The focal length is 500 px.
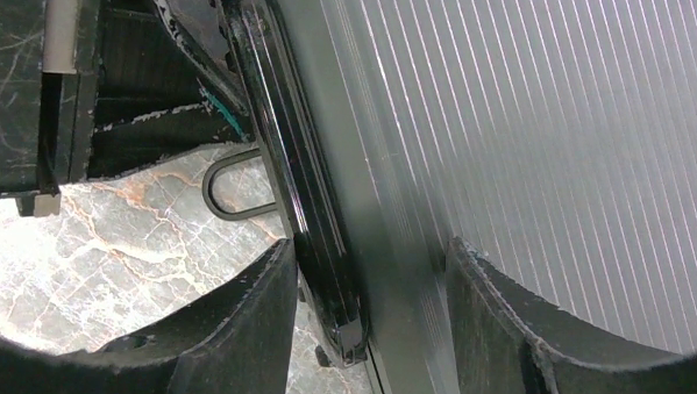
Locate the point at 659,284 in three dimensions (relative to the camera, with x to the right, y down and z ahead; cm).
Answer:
(10.5, 2.9, 16.3)

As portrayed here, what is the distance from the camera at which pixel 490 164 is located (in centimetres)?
15.4

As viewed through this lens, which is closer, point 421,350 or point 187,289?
point 421,350

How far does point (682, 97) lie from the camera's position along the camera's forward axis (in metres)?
0.166

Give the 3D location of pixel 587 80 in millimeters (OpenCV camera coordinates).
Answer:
(78, -38, 159)

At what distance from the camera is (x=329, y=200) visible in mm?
150

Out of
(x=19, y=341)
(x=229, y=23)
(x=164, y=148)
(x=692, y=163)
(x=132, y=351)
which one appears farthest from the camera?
(x=19, y=341)

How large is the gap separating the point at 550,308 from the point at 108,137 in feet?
0.508

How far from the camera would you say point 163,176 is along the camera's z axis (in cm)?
23.3

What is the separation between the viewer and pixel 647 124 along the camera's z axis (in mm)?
163

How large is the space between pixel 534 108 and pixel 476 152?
0.025 m

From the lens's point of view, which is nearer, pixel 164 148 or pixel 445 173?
pixel 445 173

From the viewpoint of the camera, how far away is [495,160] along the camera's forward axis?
15.4cm

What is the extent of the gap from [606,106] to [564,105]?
16 mm

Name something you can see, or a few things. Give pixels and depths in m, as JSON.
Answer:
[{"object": "ribbed lid", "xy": [607, 119], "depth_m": 0.161}, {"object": "handle", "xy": [286, 201], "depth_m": 0.150}]

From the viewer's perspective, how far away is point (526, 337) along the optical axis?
0.074 meters

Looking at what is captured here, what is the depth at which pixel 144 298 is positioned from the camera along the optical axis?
0.233 m

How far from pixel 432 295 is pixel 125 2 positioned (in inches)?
4.87
